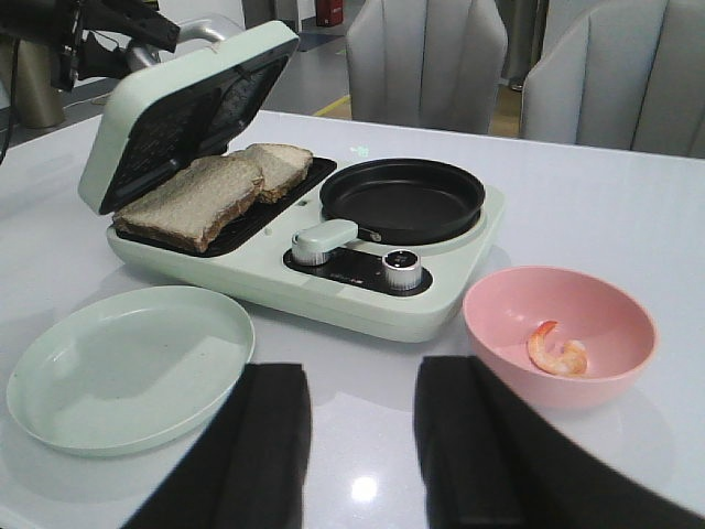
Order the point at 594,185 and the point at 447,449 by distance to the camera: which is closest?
point at 447,449
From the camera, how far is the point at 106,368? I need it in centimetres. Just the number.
44.2
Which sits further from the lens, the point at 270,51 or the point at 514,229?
point at 514,229
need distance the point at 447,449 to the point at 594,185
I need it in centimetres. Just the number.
71.6
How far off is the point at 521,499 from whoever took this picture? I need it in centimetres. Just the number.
7.5
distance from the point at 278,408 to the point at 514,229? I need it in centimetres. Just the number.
57.2
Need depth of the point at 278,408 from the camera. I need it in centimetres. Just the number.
9.3
